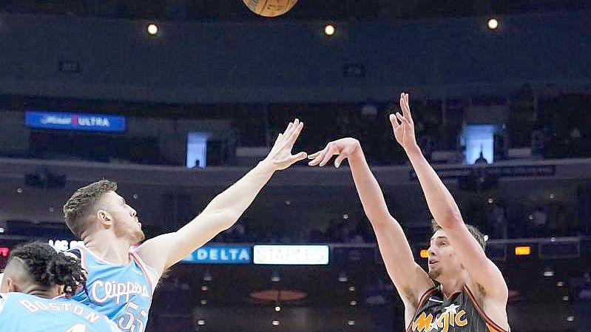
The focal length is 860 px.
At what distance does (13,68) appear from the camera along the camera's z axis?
1889 cm

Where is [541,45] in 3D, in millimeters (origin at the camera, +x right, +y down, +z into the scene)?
(5407, -2655, 18922)

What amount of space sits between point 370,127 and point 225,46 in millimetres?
4007

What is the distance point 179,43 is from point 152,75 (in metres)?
0.95

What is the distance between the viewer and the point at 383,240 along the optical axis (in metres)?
3.79

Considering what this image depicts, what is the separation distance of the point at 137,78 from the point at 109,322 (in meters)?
17.2

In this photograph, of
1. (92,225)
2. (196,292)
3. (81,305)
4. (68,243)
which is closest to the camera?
(81,305)

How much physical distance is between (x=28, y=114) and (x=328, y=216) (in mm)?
7168

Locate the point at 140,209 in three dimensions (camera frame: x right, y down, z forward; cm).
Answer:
(-352, 99, 1958)

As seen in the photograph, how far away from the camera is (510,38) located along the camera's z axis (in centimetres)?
1894

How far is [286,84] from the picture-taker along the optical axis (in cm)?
1930

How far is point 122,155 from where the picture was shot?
1842 centimetres

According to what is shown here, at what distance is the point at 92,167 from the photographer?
58.6 feet

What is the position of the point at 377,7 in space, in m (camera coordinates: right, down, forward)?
(1.84, -3.56, 19.23)

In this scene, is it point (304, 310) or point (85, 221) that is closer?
point (85, 221)

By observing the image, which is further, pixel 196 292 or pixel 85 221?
pixel 196 292

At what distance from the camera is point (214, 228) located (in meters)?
3.29

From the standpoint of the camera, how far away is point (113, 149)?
18469 millimetres

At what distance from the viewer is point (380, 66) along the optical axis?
19422 millimetres

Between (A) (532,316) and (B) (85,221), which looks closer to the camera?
(B) (85,221)

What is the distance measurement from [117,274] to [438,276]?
4.32 ft

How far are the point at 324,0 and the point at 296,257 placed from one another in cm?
601

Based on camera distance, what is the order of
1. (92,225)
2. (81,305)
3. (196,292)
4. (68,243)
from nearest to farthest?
(81,305) < (92,225) < (68,243) < (196,292)
